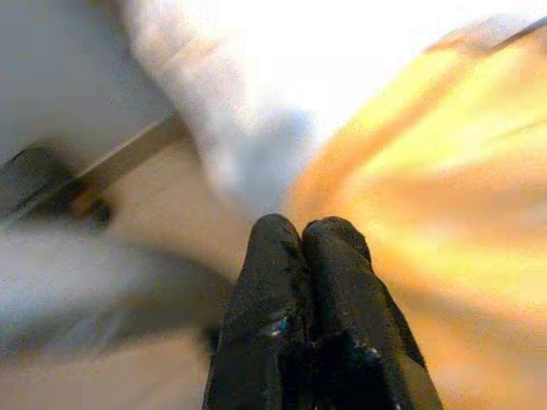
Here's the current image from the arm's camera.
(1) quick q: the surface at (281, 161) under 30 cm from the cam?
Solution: yes
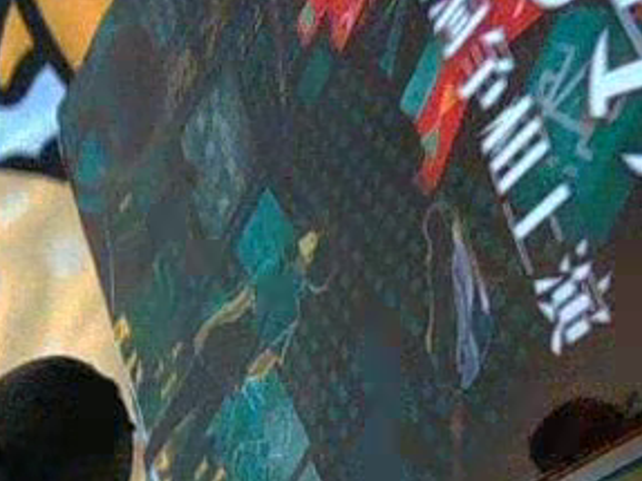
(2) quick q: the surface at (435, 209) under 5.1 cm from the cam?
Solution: no
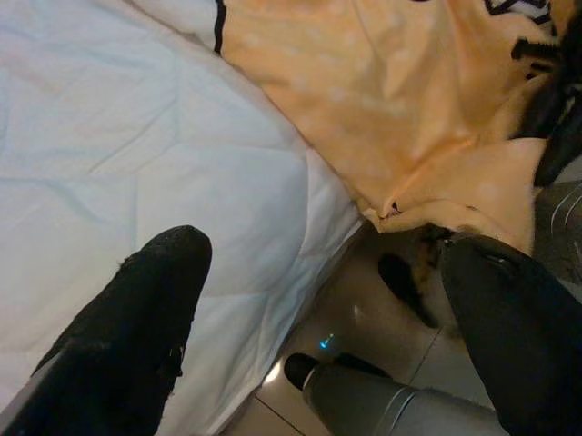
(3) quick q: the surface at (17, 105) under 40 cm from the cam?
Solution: yes
